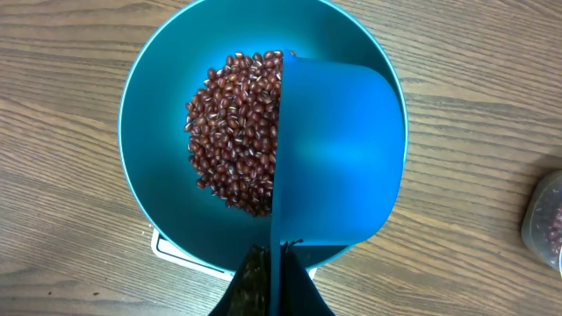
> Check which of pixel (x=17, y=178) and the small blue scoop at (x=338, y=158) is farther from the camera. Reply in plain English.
Probably pixel (x=17, y=178).
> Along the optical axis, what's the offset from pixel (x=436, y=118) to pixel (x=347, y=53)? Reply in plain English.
Roughly -7.6 cm.
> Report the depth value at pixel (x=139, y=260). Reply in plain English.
Estimated at 28.0 cm.
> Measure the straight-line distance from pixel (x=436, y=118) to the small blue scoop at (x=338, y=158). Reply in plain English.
Roughly 20.6 cm.
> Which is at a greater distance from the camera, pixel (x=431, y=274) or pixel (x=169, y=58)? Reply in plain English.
I'd go with pixel (x=431, y=274).
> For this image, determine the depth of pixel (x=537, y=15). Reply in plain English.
Depth: 24.4 cm.
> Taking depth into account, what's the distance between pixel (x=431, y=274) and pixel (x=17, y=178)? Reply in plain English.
That's roughly 41.4 cm.
